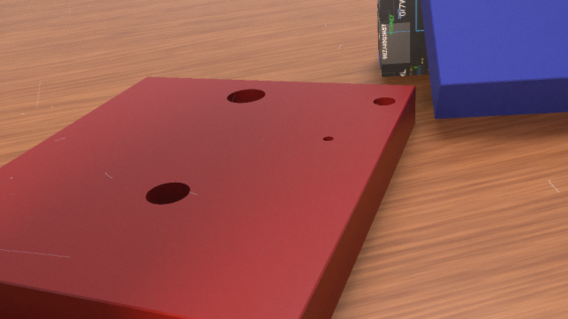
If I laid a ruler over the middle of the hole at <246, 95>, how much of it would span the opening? ~2.0 cm.
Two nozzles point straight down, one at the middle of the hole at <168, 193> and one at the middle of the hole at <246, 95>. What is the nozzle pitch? ~9.8 cm.
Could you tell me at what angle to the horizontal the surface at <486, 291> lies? ~0 deg.
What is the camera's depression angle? ~26 deg.
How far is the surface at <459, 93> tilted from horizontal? ~55 deg.
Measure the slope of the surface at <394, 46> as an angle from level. ~90 deg.
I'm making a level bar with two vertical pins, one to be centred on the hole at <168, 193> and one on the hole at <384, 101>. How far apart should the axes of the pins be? ~11.4 cm.
